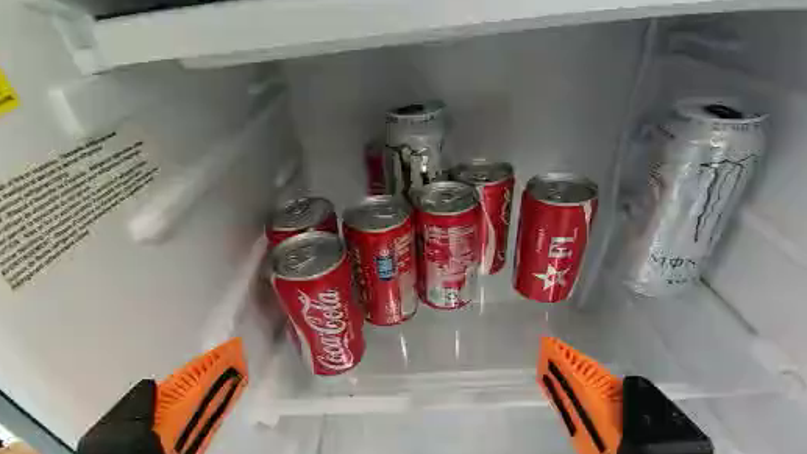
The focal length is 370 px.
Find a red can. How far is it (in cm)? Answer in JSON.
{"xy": [558, 203], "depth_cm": 28.2}
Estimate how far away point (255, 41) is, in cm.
14.3
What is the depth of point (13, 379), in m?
0.13
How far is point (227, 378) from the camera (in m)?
0.16
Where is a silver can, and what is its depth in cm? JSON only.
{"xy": [704, 152], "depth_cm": 25.0}
